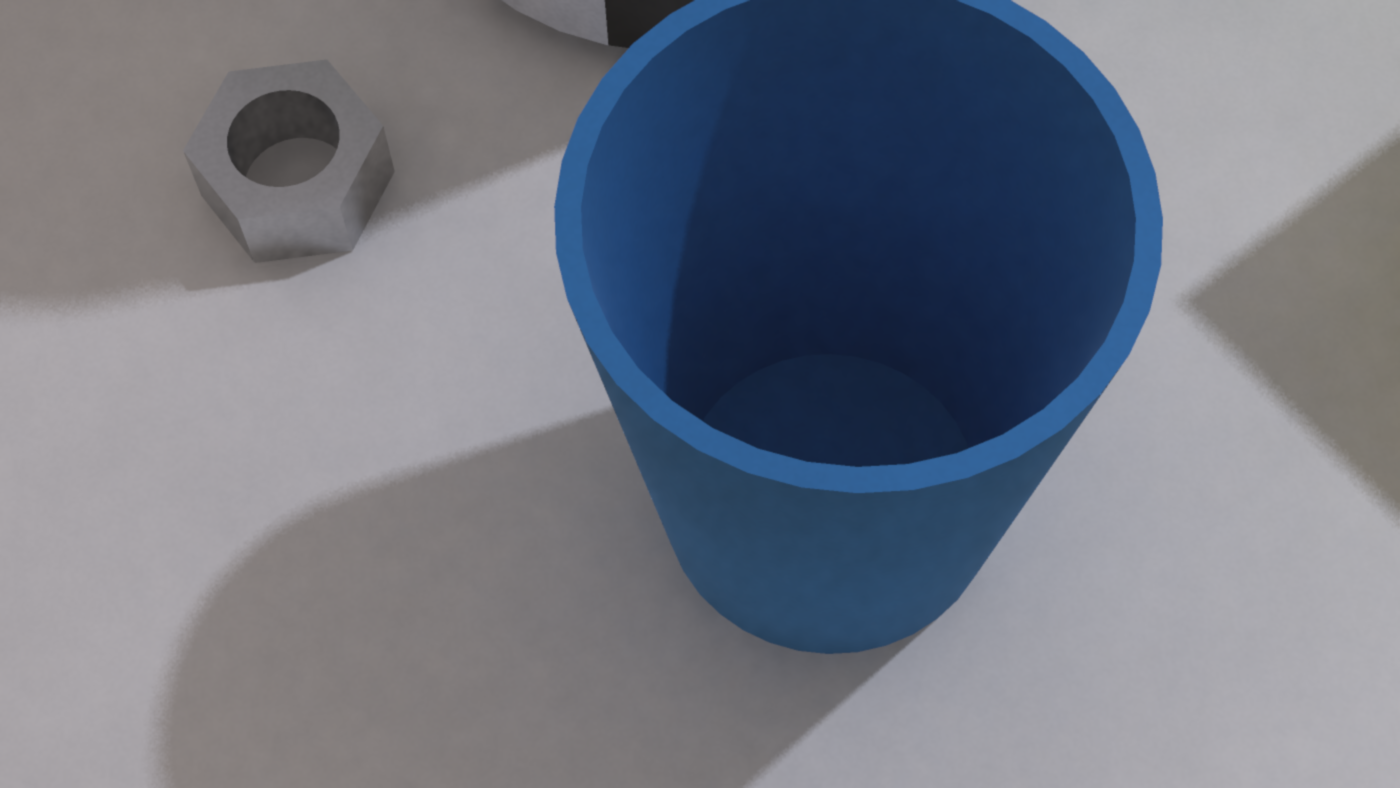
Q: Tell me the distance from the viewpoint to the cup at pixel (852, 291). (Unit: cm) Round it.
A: Roughly 33 centimeters.
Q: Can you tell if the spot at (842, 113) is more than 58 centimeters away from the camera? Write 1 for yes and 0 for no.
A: 0
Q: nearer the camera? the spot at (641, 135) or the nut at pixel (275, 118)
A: The spot at (641, 135).
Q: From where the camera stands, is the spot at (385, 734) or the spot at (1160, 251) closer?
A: The spot at (1160, 251).
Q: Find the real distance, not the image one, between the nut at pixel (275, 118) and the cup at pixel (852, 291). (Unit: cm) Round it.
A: Roughly 9 centimeters.
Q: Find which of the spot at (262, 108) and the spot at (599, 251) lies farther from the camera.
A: The spot at (262, 108).
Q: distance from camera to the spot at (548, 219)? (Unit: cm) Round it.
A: Roughly 36 centimeters.
